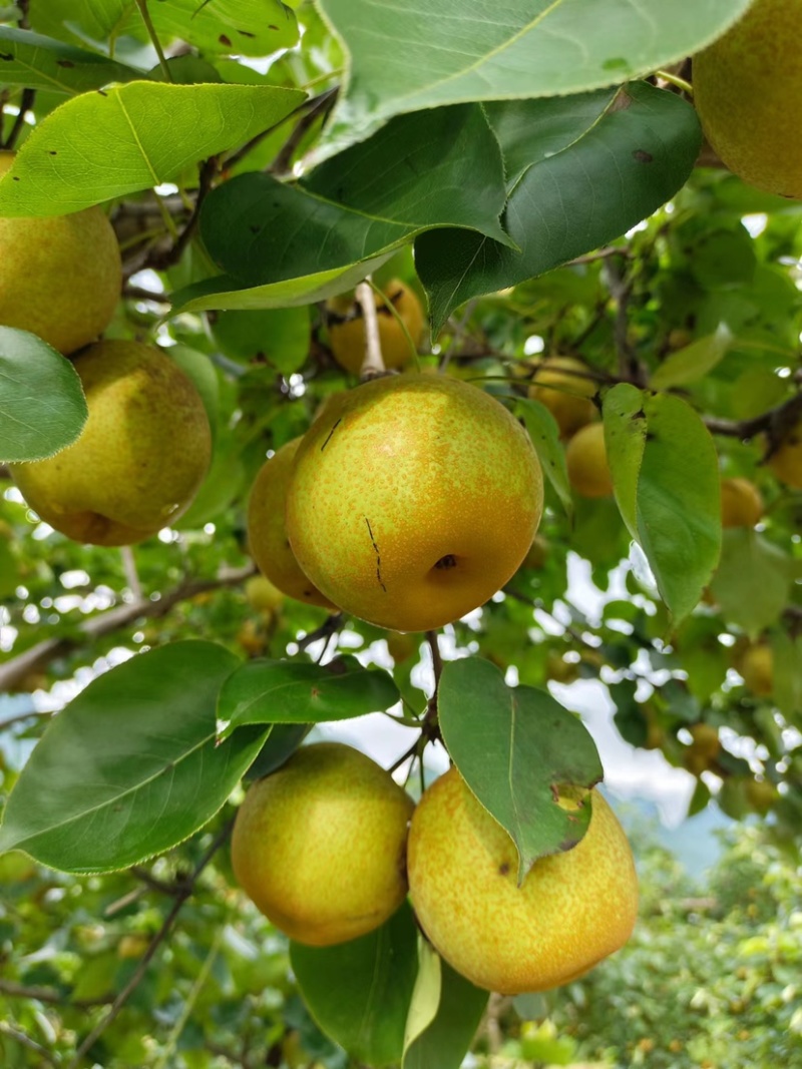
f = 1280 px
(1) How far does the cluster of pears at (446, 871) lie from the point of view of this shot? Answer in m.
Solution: approximately 0.426 m
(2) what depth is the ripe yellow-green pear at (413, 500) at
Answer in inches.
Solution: approximately 14.8 in
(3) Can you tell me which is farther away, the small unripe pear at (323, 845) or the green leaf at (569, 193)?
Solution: the small unripe pear
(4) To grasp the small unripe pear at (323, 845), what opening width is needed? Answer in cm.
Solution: approximately 6.1 cm
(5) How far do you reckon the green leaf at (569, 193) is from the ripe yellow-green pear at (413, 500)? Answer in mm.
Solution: approximately 101 mm
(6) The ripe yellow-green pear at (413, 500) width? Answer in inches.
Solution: approximately 3.1 in
